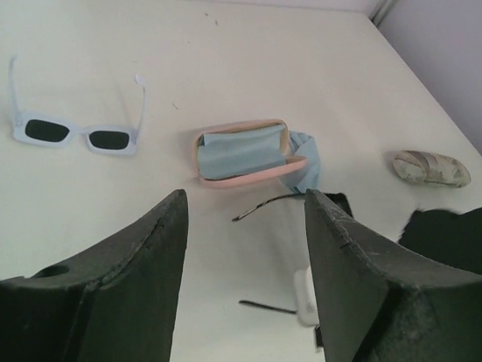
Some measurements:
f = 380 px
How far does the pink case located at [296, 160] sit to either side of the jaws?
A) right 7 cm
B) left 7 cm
A) right 7 cm
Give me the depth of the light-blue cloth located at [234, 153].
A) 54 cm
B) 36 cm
A) 54 cm
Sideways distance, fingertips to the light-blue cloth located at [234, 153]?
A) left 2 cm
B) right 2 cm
A) left 2 cm
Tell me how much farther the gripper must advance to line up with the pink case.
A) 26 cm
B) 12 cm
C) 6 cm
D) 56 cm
A) 26 cm
